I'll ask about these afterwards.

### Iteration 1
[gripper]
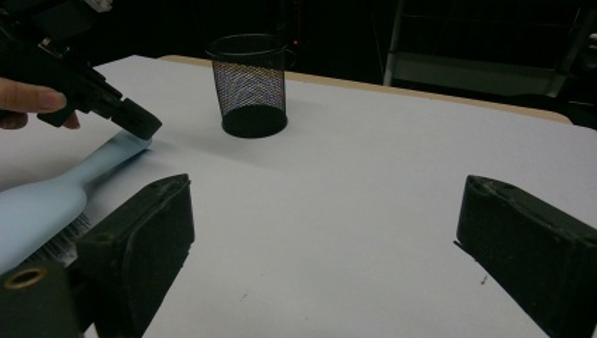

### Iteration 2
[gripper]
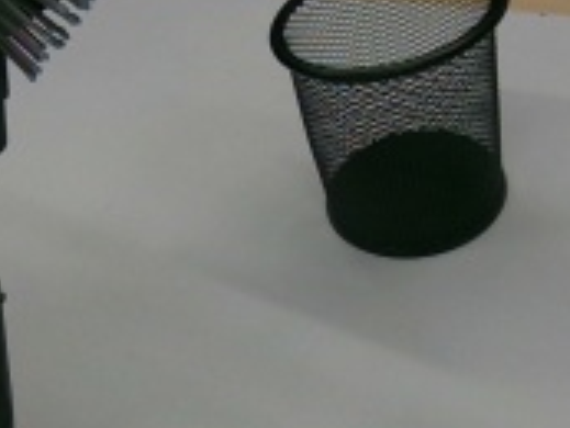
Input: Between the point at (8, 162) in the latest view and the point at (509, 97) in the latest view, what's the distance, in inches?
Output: 11.8

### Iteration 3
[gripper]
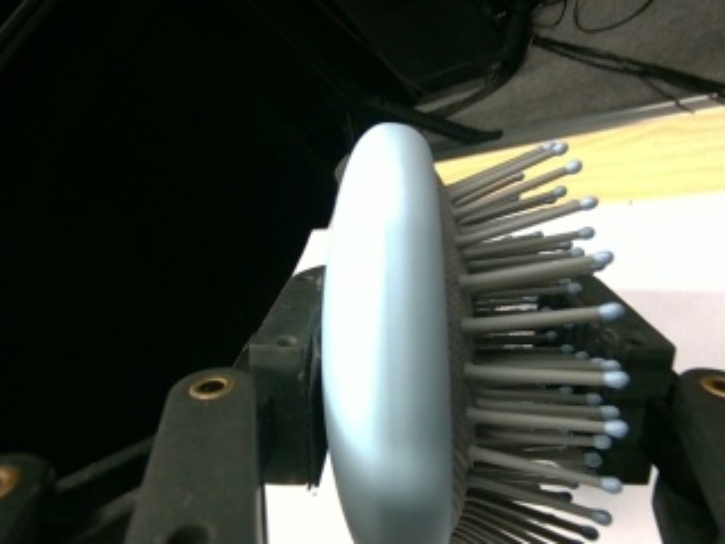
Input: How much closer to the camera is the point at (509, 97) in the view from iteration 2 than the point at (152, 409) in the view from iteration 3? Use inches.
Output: 33.8

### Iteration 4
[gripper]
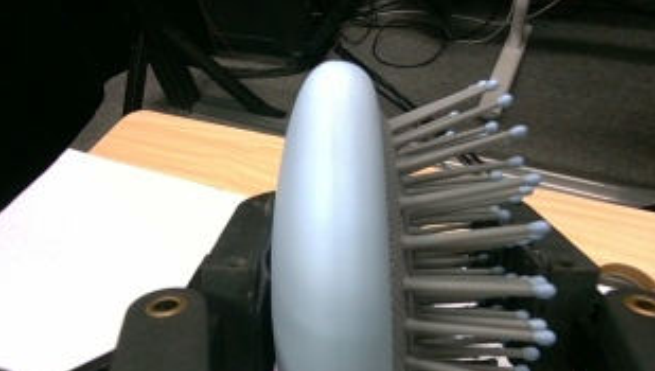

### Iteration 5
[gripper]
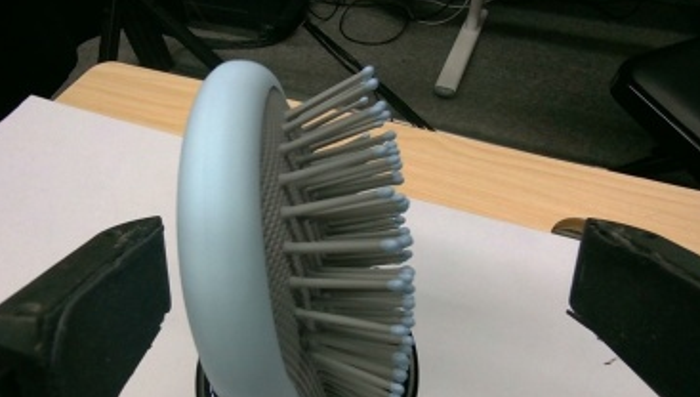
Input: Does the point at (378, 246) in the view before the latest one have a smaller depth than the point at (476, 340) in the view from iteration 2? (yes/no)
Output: yes
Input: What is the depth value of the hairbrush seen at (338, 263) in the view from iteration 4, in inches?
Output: 2.5
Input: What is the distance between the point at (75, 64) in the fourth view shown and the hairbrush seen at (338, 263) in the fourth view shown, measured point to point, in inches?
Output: 60.4
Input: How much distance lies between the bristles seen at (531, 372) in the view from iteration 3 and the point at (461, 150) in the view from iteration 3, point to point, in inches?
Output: 64.0
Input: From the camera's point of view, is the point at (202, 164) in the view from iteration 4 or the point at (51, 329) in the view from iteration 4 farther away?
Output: point at (202, 164) in the view from iteration 4
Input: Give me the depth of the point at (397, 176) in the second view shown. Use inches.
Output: 11.2
